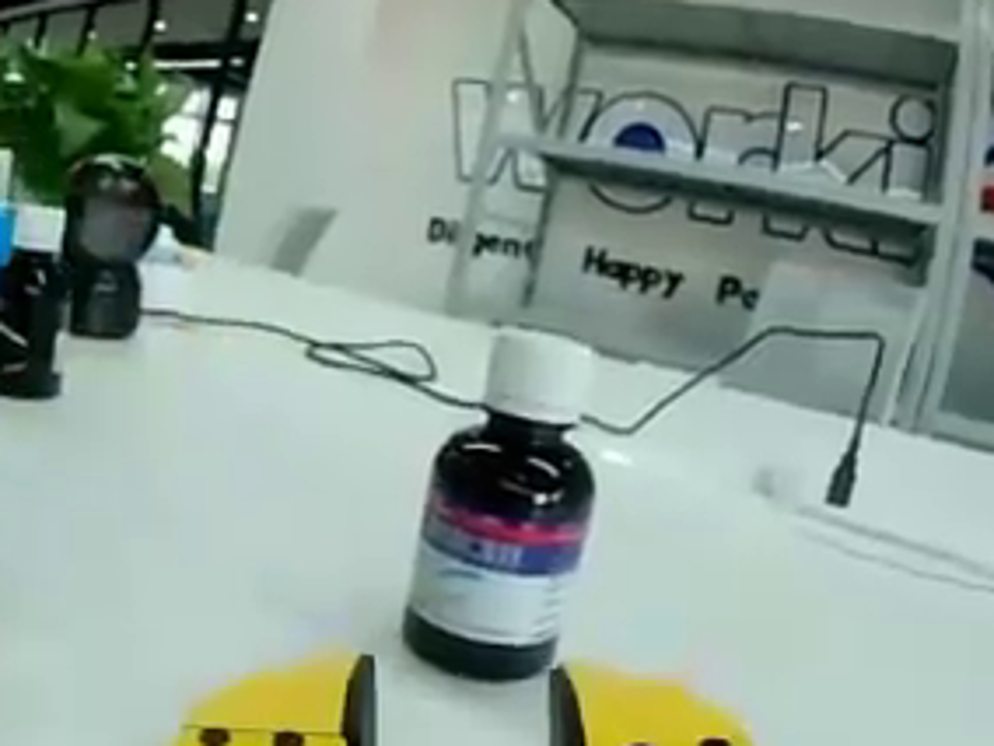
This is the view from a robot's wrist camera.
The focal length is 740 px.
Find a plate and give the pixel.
can't see any plate

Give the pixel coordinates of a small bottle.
(498, 555)

